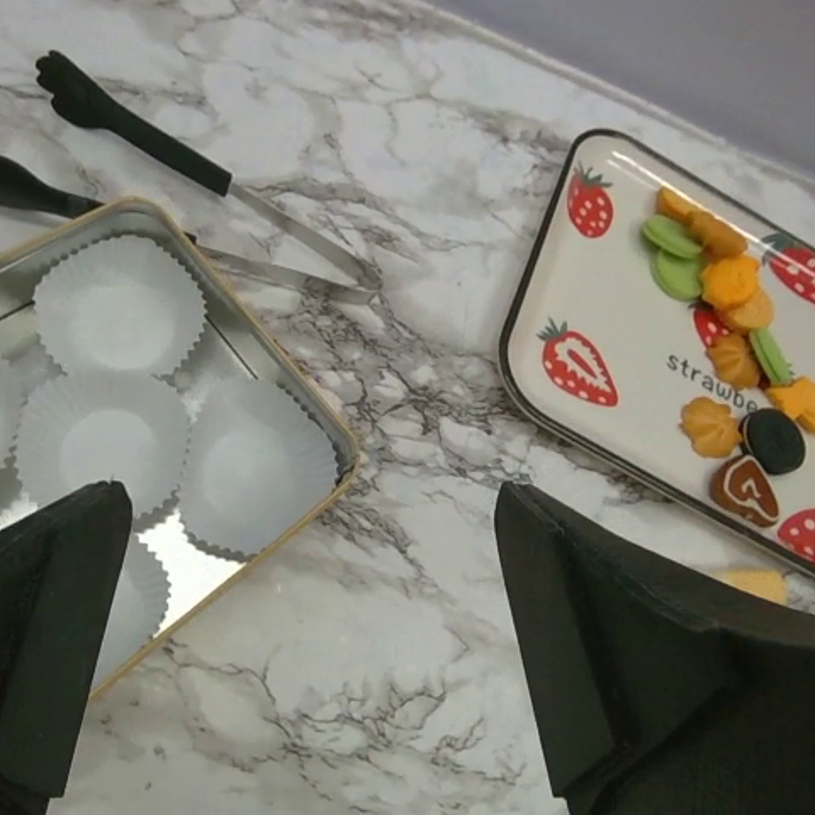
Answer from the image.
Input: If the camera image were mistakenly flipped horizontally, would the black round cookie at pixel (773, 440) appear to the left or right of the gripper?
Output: Left.
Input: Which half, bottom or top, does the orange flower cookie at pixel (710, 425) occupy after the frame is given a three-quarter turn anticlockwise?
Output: Bottom.
